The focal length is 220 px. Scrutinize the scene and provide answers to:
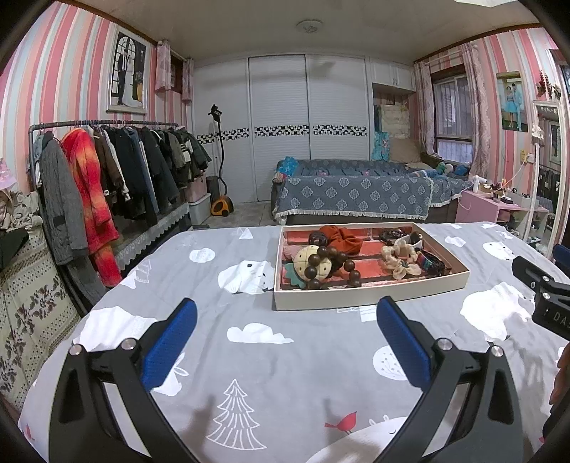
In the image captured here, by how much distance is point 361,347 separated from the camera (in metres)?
0.22

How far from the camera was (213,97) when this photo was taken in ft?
9.80

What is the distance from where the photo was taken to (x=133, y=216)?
4.729 ft

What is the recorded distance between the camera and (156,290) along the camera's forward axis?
331 mm

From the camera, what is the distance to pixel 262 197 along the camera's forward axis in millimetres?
3669

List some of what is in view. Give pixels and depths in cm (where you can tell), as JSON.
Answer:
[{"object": "cream scrunchie", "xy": [401, 258]}, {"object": "orange scrunchie", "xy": [342, 239]}, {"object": "blue cover", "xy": [356, 194], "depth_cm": 159.2}, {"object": "clothes rack", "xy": [107, 178], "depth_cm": 99.1}, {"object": "dark wooden bead bracelet", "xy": [330, 265]}, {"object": "shallow white tray", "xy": [371, 297], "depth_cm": 28.5}]

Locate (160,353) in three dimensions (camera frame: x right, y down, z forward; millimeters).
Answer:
(-46, 44, 62)

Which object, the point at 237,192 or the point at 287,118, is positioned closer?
the point at 287,118

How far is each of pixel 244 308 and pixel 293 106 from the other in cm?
351.7

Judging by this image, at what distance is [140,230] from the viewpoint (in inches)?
63.80

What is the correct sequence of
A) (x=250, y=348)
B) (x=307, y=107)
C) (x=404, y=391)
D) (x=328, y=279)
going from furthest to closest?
(x=307, y=107)
(x=328, y=279)
(x=250, y=348)
(x=404, y=391)

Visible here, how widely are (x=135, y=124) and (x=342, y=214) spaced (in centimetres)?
208.2

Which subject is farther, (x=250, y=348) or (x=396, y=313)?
(x=250, y=348)

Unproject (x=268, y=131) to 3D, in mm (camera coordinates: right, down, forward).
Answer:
(-273, -1644, 3257)

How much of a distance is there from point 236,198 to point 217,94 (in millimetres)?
1869

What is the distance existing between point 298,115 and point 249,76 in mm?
1073

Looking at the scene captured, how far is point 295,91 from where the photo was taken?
117.31 inches

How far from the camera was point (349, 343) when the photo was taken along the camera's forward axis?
23.3 centimetres
